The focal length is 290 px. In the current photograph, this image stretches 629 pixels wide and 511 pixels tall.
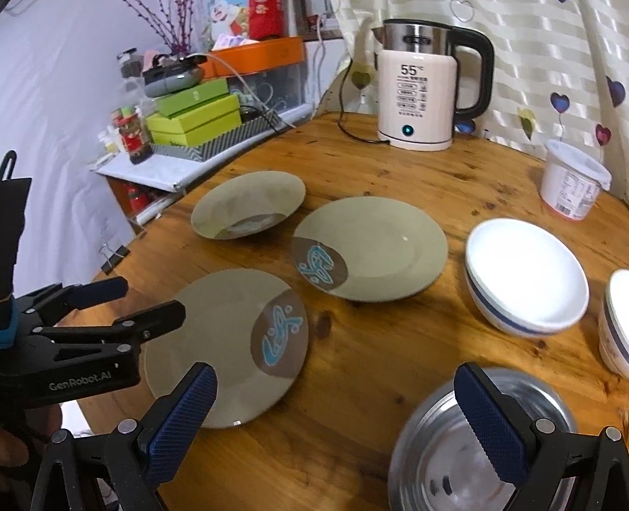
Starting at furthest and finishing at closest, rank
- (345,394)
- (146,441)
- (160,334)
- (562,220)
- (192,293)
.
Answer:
(562,220) → (192,293) → (345,394) → (160,334) → (146,441)

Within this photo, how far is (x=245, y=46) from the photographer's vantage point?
0.527 m

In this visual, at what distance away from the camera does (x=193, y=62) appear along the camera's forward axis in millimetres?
493

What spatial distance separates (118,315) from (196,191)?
0.801ft

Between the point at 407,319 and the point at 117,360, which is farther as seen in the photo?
the point at 407,319

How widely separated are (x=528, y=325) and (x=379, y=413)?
117 mm

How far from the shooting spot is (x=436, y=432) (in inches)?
5.21

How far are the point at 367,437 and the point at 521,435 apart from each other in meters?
0.132

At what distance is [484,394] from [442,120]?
46.9 cm

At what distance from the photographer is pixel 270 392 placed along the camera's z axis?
180mm

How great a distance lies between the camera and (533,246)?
0.634 feet

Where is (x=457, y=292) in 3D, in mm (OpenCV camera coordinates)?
(129, 31, 233)

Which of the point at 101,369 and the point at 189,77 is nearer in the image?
the point at 101,369

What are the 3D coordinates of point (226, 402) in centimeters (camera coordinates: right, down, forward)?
(-6.7, 10.6, 18.1)

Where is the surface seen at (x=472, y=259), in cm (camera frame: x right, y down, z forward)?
(11.3, 0.1, 18.2)

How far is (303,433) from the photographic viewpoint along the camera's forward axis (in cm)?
16.6

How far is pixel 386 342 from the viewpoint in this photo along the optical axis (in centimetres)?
20.9

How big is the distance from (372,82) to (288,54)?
0.227 m

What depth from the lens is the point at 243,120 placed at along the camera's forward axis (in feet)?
2.032

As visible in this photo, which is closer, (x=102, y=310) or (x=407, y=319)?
(x=407, y=319)

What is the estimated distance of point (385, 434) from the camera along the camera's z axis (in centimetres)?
15.8

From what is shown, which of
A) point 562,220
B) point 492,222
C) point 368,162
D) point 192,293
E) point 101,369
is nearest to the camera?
point 101,369

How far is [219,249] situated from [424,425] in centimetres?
27.4
